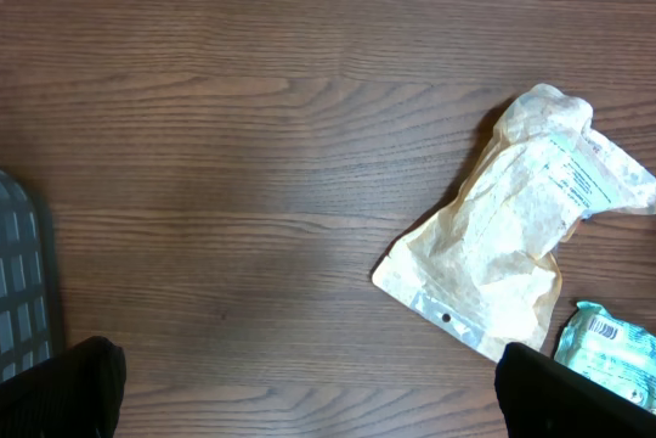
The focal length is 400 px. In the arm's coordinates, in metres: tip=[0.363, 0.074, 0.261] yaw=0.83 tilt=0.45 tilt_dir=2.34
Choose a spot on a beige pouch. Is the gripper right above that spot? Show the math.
Beige pouch: at (468, 269)
Going straight down, the gripper lands at: (296, 254)
Gap right in the picture ≈ 0.145 m
Gap up in the picture ≈ -0.009 m
Picture right, in the arm's axes = (cos(yaw), sin(yaw)) = (cos(0.83), sin(0.83)) = (0.675, 0.738)
Picture up, in the arm's axes = (-sin(yaw), cos(yaw)) = (-0.738, 0.675)
Move = gap right × picture right + gap up × picture up = 0.145 × (0.675, 0.738) + (-0.009) × (-0.738, 0.675) = (0.105, 0.101) m
New position = tip + move = (0.363, 0.074) + (0.105, 0.101) = (0.468, 0.175) m
Length of the move = √(0.105² + 0.101²) = 0.146 m
Lined up (within 0.02 m)? 0.146 ≥ 0.02, so no
